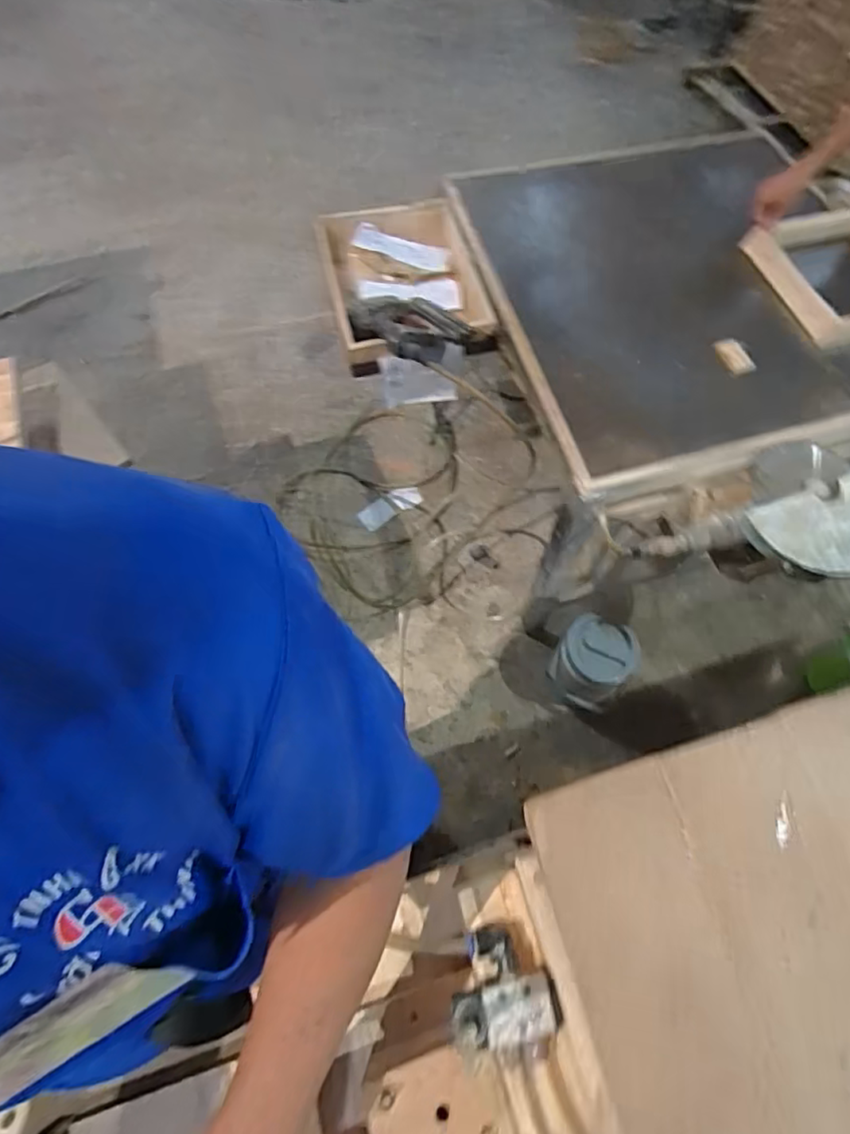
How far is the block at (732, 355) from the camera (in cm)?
108.7
